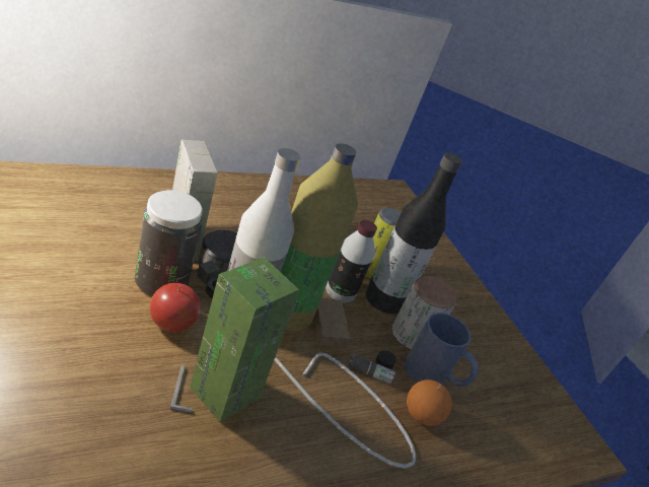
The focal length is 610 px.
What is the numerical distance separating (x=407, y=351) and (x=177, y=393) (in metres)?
0.389

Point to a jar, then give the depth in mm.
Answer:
(167, 240), 872 mm

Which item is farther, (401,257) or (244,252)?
(401,257)

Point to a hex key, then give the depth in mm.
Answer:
[176,393], 812 mm

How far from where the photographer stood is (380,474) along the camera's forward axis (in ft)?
2.668

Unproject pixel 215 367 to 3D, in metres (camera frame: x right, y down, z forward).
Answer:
(-0.138, 0.157, 0.772)

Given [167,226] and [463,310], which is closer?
[167,226]

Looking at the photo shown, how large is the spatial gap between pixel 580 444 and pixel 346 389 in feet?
1.273

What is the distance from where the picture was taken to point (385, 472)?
2.684 ft

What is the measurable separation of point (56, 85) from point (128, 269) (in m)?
0.401

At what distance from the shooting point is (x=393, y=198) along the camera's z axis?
1401 mm

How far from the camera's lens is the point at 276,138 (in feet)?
4.483

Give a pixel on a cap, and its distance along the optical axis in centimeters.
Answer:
(385,359), 96.4 centimeters

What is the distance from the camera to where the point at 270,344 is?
0.765 meters

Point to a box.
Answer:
(241, 336)

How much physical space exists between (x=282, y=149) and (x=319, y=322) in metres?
0.310

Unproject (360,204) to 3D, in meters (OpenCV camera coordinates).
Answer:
(0.079, -0.085, 1.337)

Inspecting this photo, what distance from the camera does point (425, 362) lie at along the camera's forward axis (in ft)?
3.085

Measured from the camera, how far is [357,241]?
3.285 feet

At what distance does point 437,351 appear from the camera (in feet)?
3.018
